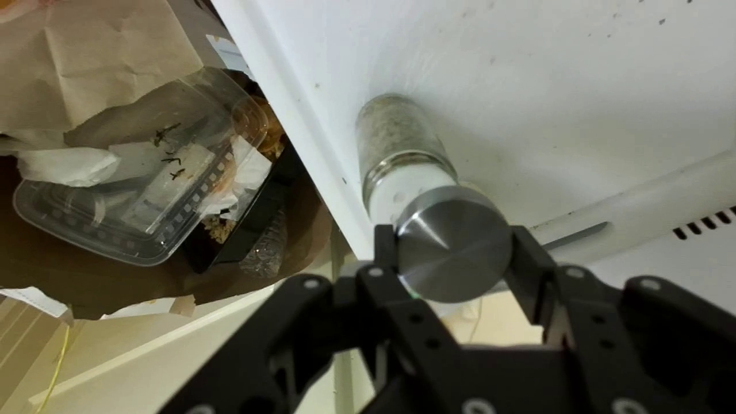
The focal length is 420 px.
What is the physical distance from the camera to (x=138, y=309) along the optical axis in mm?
429

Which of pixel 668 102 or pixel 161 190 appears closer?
pixel 668 102

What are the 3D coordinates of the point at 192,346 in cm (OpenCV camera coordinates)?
(-36.5, 28.2, 86.3)

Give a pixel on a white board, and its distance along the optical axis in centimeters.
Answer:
(547, 75), 24.3 centimeters

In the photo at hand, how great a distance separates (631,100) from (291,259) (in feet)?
1.281

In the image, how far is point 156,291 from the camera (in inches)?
17.97

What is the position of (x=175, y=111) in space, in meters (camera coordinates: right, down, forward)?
(-0.199, -0.099, 0.430)

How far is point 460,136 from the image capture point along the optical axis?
0.259 metres

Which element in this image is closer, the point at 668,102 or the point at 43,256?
the point at 668,102

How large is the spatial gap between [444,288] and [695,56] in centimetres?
22.2

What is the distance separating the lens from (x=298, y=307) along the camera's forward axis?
0.106m

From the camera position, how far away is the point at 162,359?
879 millimetres

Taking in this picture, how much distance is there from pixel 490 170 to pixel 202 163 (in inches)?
13.20

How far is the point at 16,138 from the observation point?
355 mm

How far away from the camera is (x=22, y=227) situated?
0.392 metres

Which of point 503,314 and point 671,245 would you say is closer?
point 503,314

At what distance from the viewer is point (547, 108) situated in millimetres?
255

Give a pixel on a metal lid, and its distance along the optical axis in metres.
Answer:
(454, 244), 0.150 metres

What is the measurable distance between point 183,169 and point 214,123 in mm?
62
